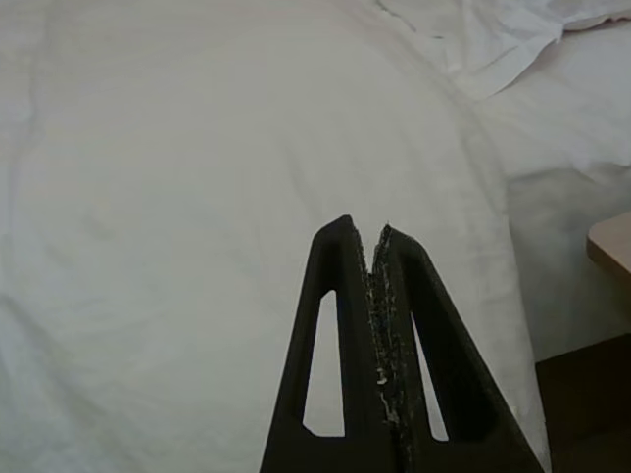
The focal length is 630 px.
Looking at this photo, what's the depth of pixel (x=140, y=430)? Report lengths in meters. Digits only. 0.412
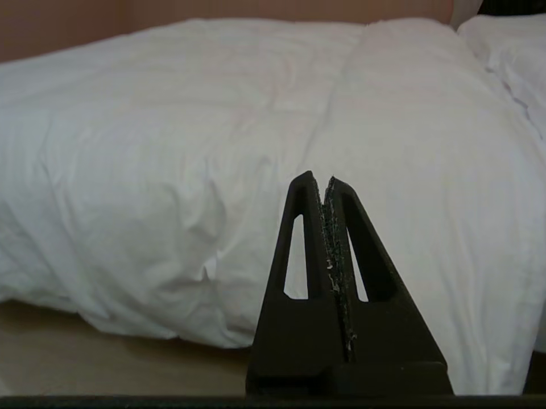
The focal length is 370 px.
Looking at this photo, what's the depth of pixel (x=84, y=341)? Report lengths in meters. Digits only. 1.031
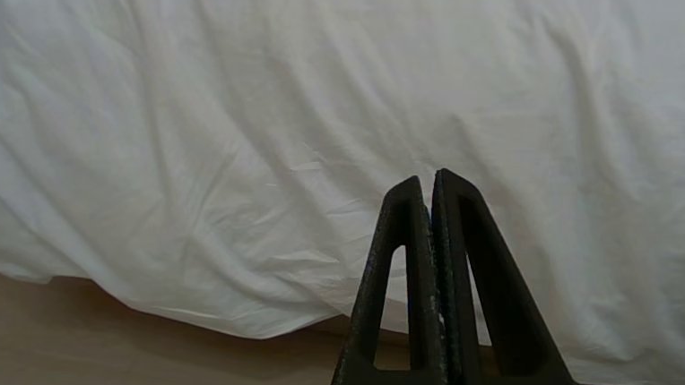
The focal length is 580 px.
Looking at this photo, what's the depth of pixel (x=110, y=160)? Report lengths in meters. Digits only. 0.594
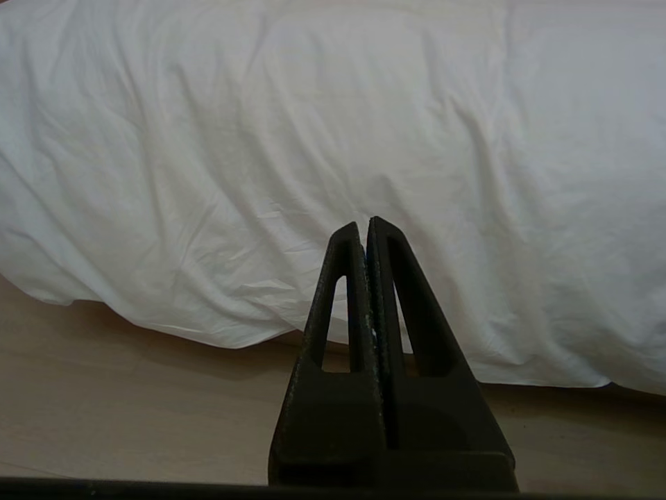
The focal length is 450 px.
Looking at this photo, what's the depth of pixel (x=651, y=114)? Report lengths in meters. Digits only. 0.461
